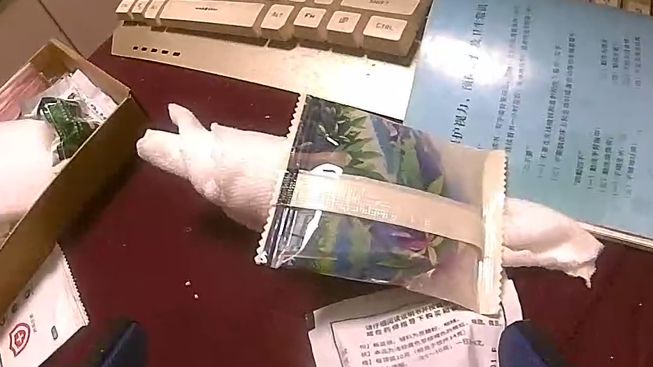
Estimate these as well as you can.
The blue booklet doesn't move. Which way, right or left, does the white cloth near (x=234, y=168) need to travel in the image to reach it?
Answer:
Right
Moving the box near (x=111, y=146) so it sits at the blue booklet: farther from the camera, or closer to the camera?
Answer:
Closer
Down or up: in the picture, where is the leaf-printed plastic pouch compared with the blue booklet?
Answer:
Down
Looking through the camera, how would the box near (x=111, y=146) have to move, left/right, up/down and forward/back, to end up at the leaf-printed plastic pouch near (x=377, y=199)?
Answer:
Right by 14.6 centimeters, then down by 3.1 centimeters, then back by 8.9 centimeters
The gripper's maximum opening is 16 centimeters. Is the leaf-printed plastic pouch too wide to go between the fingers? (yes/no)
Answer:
No
